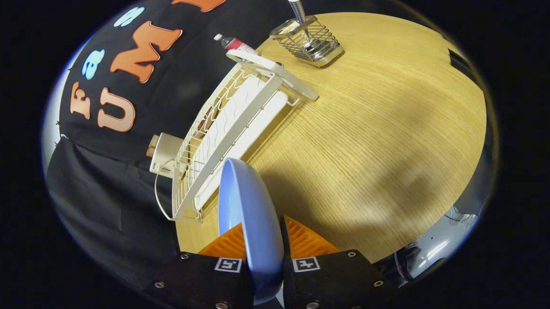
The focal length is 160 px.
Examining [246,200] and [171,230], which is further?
[171,230]

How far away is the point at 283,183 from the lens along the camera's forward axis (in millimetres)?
204

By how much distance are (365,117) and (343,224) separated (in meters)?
0.14

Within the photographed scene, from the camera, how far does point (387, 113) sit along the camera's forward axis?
140mm

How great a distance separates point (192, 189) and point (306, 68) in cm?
34.1

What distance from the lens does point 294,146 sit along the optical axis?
215 millimetres

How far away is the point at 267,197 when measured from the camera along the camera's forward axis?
114 mm

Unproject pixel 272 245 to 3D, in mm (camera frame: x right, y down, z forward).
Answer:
(-1, 63, 80)

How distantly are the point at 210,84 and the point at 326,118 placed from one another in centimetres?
68.0

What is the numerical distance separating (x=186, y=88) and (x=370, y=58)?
0.76 meters

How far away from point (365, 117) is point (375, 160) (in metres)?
0.06

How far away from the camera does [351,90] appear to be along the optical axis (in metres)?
0.18

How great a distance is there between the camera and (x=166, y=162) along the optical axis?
48.6 centimetres

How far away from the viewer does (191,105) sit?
69.0 centimetres

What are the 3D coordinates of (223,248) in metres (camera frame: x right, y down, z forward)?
(-0.034, 0.073, 0.084)

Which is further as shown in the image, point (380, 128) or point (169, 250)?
point (169, 250)

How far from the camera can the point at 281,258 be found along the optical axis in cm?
7.6

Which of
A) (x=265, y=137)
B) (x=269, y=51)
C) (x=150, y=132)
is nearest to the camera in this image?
(x=265, y=137)

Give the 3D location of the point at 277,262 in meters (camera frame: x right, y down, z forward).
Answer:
(0.003, 0.075, 0.072)

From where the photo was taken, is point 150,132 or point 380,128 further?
point 150,132

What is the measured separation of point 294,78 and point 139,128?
36.68 inches

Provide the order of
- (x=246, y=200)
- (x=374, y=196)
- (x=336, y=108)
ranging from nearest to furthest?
(x=246, y=200), (x=374, y=196), (x=336, y=108)

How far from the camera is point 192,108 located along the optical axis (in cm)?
70.6
